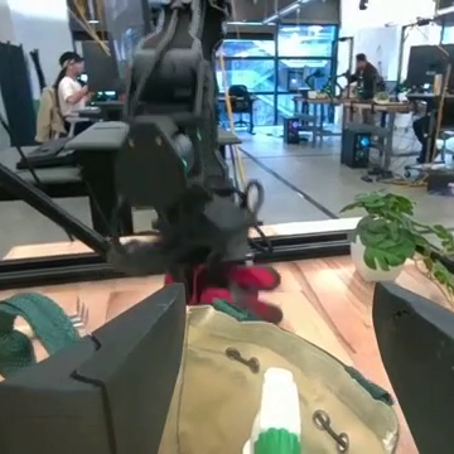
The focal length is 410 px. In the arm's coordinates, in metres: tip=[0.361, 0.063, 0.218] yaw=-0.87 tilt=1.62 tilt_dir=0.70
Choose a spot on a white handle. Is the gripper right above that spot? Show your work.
White handle: pixel (276, 406)
Where the gripper would land: below the picture
Offset right in the picture ≈ 0.000 m
Offset up in the picture ≈ 0.021 m
Picture right, in the arm's axes = (cos(yaw), sin(yaw)) = (cos(-0.87), sin(-0.87)) = (0.645, -0.764)
Picture up, in the arm's axes = (-sin(yaw), cos(yaw)) = (0.764, 0.645)
Move = offset right · picture right + offset up · picture up = 0.000 · (0.645, -0.764) + 0.021 · (0.764, 0.645) = (0.016, 0.014) m
Goal = tip + move = (0.361, 0.063) + (0.016, 0.014) = (0.377, 0.077) m
Distance to move = √(0.016² + 0.014²) = 0.021 m
Lined up (within 0.02 m)? 0.021 ≥ 0.02, so no
